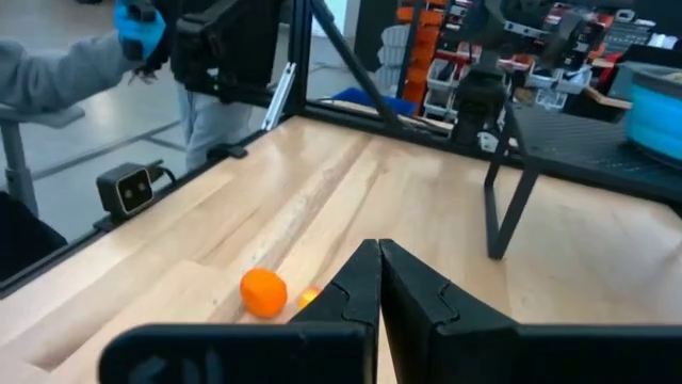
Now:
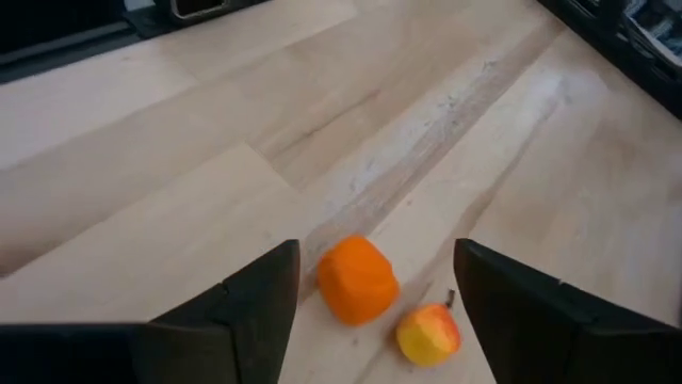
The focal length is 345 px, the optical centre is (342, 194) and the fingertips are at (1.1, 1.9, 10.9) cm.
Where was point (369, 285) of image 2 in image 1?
[272, 292]
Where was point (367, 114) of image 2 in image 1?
[255, 221]
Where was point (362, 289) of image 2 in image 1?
[269, 295]
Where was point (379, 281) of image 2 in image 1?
[277, 288]
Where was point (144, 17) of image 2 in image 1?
[106, 221]
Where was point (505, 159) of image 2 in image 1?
[349, 214]
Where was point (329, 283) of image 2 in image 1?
[251, 300]
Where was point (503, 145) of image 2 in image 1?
[346, 208]
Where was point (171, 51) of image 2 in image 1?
[126, 232]
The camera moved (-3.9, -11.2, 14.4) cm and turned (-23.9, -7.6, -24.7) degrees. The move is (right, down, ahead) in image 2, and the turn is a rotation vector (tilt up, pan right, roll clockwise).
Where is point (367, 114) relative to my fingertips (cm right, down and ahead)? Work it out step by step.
Match in image 1: (255, 221)
Lens distortion: small
With the camera's turn undone = (255, 221) rotated by (23.9, 7.6, 24.7) degrees = (326, 46)
Parallax in y = 46 - 114 = -68 px
Pixels from centre = 46 - 194 = -148 px
Depth = (focal length * move down - pixels from centre * move ahead) / parallax = (345 * (-11.2) - (-148) * 14.4) / (-68) = (-3864 - (-2131.2)) / (-68) = -1732.8 / (-68) = 25.5 cm
Right of the camera = (x - centre x) * depth / focal length = (367 - 342) * 25.5 / 345 = 1.8 cm
Down from the camera = (y - centre y) * depth / focal length = (114 - 194) * 25.5 / 345 = -5.9 cm
From the fingertips = (right, down, depth) - fingertips = (1.8, -5.9, 25.5) - (1.1, 1.9, 10.9) = (0.7, -7.8, 14.6) cm
Between the fingers? no
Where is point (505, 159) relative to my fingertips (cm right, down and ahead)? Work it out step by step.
Match in image 1: (349, 214)
Lens distortion: small
With the camera's turn undone = (349, 214) rotated by (23.9, 7.6, 24.7) degrees = (419, 80)
Parallax in x = 419 - 505 = -86 px
Pixels from centre = 419 - 342 = 77 px
Depth = (focal length * move right - pixels from centre * move ahead) / parallax = (345 * (-3.9) - 77 * 14.4) / (-86) = (-1345.5 - 1108.8) / (-86) = -2454.3 / (-86) = 28.5 cm
Right of the camera = (x - centre x) * depth / focal length = (505 - 342) * 28.5 / 345 = 13.5 cm
Down from the camera = (y - centre y) * depth / focal length = (159 - 194) * 28.5 / 345 = -2.9 cm
From the fingertips = (right, down, depth) - fingertips = (13.5, -2.9, 28.5) - (1.1, 1.9, 10.9) = (12.4, -4.8, 17.6) cm
Between the fingers? no
